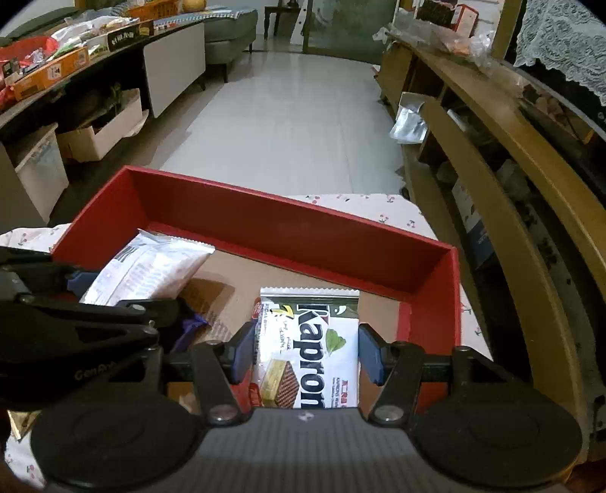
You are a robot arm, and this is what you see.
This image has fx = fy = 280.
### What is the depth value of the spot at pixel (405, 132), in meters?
0.713

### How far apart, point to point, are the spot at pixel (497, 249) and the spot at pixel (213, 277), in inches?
13.4

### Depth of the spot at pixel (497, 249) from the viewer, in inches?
12.2

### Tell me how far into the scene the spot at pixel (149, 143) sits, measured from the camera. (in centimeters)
84.4

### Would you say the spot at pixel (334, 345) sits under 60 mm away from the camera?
Nope.

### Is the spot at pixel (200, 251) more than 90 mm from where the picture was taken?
Yep.

